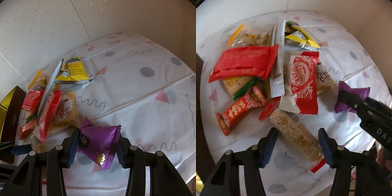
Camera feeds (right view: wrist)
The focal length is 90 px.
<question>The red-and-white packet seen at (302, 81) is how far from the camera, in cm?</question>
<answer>It's 11.7 cm away.</answer>
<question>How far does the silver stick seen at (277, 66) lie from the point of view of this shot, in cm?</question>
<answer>The silver stick seen at (277, 66) sits about 11.4 cm away.</answer>
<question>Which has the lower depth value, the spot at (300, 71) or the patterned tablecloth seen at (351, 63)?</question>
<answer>That would be the spot at (300, 71).</answer>
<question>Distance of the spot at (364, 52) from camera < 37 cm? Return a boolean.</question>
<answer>true</answer>
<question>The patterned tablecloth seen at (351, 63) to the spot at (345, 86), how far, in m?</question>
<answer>0.091 m</answer>
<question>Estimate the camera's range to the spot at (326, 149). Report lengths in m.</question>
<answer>It's roughly 0.073 m from the lens.</answer>
